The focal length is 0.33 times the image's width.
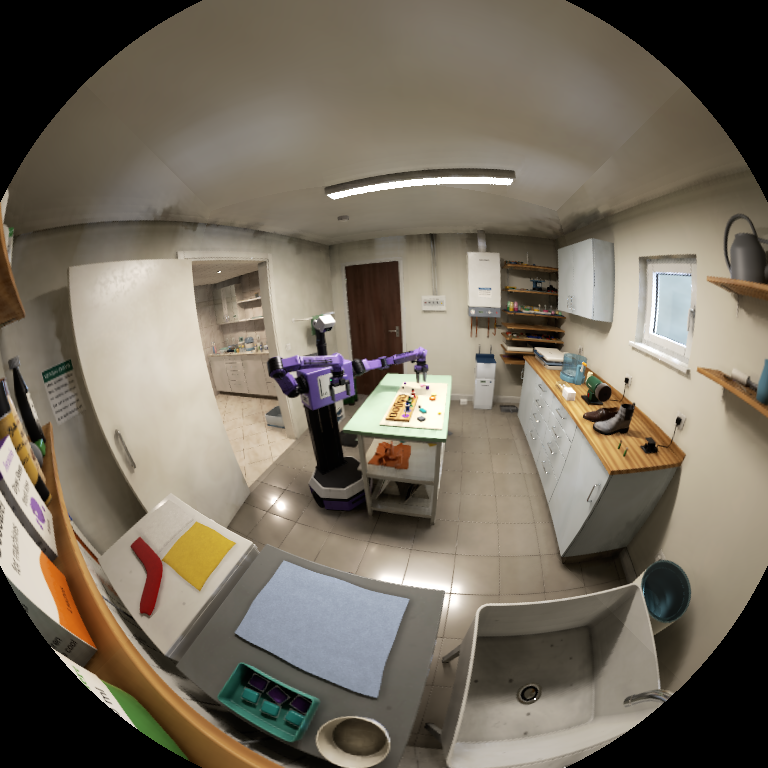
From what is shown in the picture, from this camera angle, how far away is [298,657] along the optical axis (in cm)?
33.7

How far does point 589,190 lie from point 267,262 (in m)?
2.80

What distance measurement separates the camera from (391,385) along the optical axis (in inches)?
85.26

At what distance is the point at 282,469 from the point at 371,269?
9.084 feet

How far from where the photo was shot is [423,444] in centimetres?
190.2

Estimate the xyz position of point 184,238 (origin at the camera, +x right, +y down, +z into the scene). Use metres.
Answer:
(-1.442, -1.052, 1.237)

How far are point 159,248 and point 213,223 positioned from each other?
0.55 metres

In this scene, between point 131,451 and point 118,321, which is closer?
point 118,321

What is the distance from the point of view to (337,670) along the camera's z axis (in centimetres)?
31.5

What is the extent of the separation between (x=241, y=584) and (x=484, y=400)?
329.0 centimetres

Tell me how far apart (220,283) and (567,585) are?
247.04 inches

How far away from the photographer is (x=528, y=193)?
4.173 ft

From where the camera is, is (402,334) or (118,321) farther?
(402,334)

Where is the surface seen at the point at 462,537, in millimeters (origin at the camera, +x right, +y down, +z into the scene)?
(554, 1083, 1524)

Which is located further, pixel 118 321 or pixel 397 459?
pixel 397 459

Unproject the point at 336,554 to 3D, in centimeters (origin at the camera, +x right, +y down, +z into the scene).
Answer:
(-32.4, 116.4, 145.9)

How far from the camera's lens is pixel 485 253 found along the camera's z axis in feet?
8.47

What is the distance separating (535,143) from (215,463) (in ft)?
9.17

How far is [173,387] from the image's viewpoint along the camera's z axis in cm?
124.4

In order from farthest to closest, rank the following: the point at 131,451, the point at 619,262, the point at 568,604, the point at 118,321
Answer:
1. the point at 619,262
2. the point at 131,451
3. the point at 118,321
4. the point at 568,604

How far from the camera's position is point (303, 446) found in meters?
2.75

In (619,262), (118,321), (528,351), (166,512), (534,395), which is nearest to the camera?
(166,512)

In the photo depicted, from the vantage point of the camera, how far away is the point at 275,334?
96.37 inches
